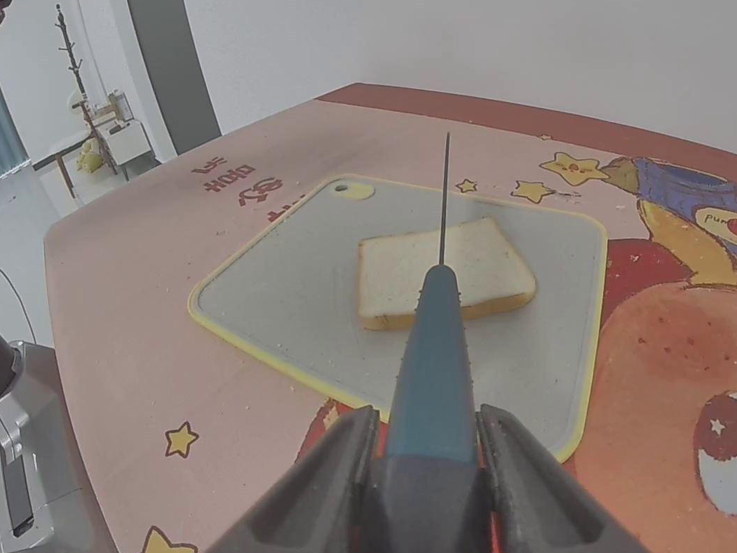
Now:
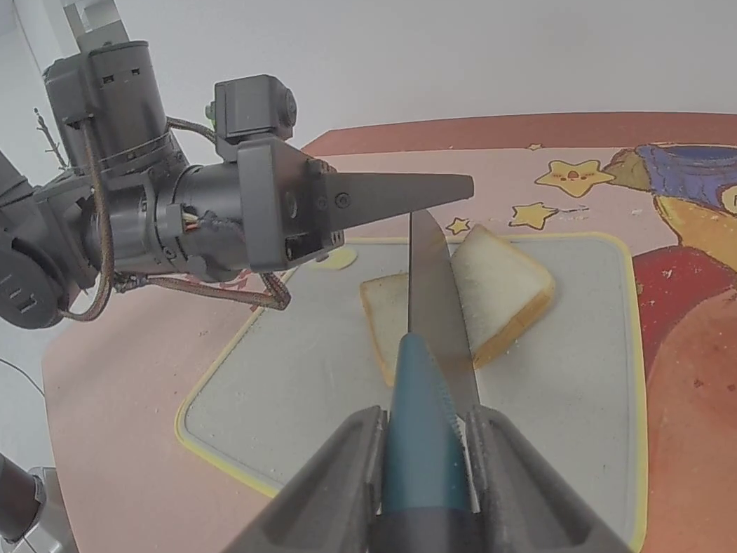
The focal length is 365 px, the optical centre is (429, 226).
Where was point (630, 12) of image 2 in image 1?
[657, 40]
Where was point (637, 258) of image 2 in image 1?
[612, 241]
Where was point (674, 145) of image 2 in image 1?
[666, 164]
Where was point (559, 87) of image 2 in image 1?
[579, 91]
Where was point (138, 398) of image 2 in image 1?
[149, 279]
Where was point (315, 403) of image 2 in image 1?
[324, 299]
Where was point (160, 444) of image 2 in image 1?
[168, 318]
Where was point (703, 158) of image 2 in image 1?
[689, 180]
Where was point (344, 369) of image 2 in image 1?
[353, 277]
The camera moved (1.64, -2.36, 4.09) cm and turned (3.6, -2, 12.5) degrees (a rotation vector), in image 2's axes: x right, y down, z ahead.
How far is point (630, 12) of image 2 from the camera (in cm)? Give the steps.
In image 1: (657, 40)
Lens distortion: too large to triangulate
Estimated depth ≈ 32.8 cm
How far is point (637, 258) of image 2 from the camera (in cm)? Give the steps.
In image 1: (612, 241)
Lens distortion: too large to triangulate
Estimated depth ≈ 20.9 cm
